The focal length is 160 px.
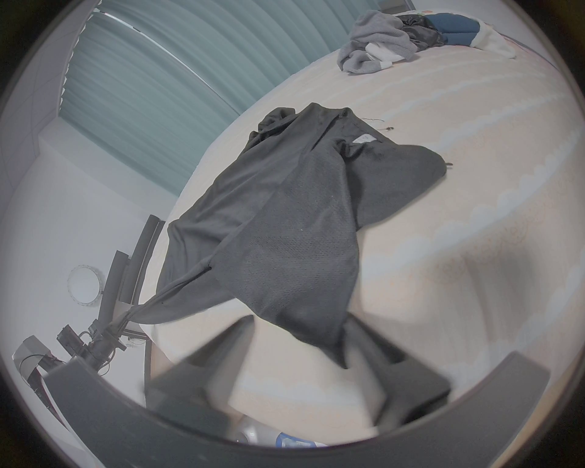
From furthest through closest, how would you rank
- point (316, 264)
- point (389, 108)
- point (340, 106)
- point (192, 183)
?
point (192, 183) > point (340, 106) > point (389, 108) > point (316, 264)

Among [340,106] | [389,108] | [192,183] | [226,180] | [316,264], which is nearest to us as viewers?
[316,264]

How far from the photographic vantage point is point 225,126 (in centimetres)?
132.0

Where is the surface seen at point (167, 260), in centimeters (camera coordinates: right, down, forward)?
(-36.6, 7.8, 38.3)

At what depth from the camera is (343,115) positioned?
0.174 meters

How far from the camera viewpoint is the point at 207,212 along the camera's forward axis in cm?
30.3

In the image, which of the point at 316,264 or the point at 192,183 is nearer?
the point at 316,264

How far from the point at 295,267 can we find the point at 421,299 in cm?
8.4

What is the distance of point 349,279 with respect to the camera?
0.097 m

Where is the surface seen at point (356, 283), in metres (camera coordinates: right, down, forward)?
(0.042, 0.033, 0.097)

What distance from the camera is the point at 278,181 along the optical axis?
19.5 cm

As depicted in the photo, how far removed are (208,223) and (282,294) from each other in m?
0.236

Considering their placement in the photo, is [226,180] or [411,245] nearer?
[411,245]

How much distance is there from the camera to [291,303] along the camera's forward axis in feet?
0.353

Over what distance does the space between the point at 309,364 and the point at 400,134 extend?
0.214 metres

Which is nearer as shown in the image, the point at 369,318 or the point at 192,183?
the point at 369,318

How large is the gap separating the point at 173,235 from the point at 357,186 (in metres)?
0.525

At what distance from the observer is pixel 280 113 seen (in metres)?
0.253

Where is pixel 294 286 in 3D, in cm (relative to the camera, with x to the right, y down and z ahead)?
(0.2, 3.7, 10.8)

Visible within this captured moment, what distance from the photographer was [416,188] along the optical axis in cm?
9.2

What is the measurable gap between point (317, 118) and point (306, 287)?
0.767 ft

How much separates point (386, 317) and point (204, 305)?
0.206 meters

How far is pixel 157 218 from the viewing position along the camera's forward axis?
1.774 metres
